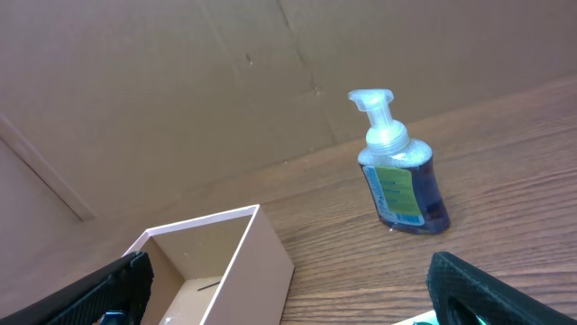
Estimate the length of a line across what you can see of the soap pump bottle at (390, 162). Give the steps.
Actual size ≈ 7.3 cm
Edge pixels: (362, 170), (431, 152)
Size in pixels = sqrt((431 - 362)^2 + (170 - 152)^2) = 71 px
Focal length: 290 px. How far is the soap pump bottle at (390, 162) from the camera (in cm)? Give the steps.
Depth = focal length * actual size / size in pixels = 290 * 7.3 / 71 = 29.8 cm
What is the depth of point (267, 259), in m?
0.321
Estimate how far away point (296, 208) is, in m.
0.488
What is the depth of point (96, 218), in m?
0.923
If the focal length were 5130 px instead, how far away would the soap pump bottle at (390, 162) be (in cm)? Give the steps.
Depth = focal length * actual size / size in pixels = 5130 * 7.3 / 71 = 527.5 cm
